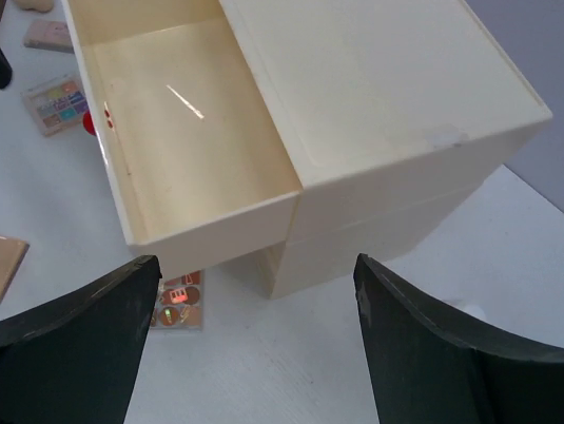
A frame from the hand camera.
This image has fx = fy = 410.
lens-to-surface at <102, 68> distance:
329mm
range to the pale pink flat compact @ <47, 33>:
549mm
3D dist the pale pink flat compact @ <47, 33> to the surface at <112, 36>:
289mm
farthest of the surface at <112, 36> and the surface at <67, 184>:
The surface at <67, 184>
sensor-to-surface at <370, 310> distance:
131mm
